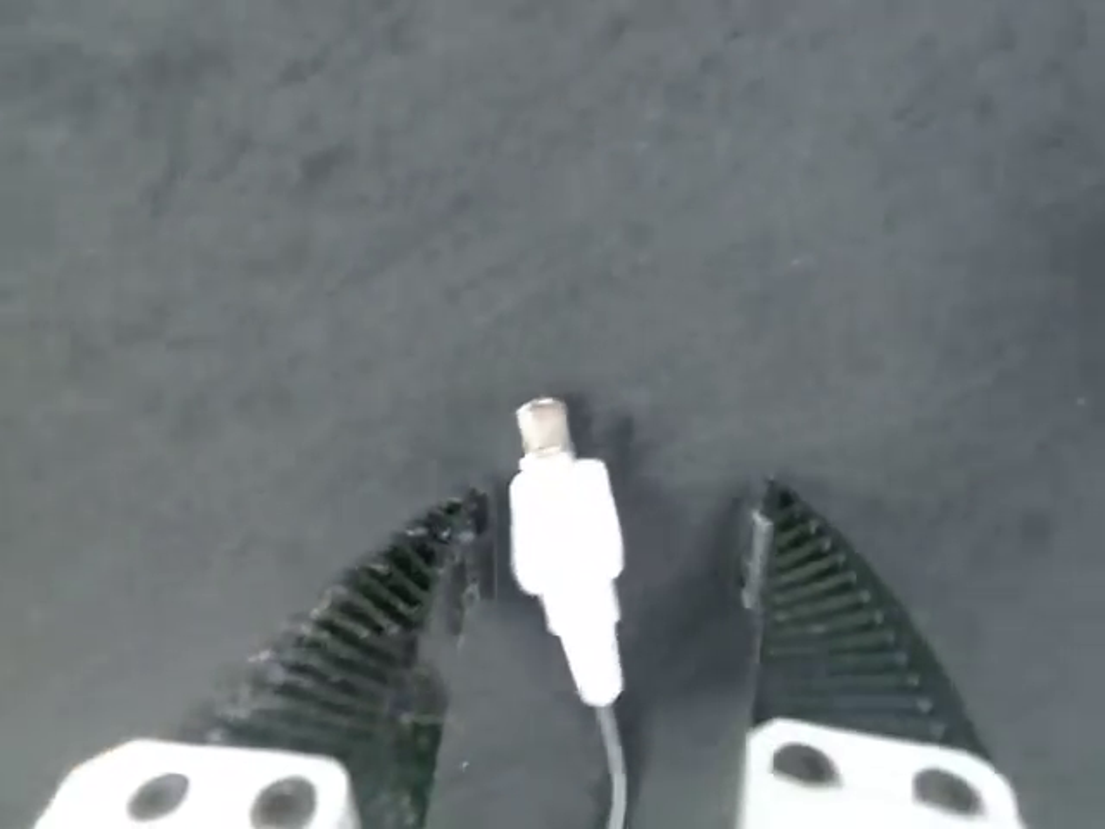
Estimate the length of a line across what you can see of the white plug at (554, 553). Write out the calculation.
Physical size ≈ 1.6 cm
Edges: (514, 555), (622, 551)
Size in pixels = √((622 - 514)² + (555 - 551)²) = 108 px
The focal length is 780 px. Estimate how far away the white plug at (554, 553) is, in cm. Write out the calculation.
Depth = focal length · physical size / size in pixels = 780 · 1.6 / 108 = 11.6 cm
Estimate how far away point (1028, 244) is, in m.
0.11
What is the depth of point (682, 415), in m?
0.12
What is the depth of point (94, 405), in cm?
11.6
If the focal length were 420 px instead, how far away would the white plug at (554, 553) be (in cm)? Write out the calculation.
Depth = focal length · physical size / size in pixels = 420 · 1.6 / 108 = 6.2 cm
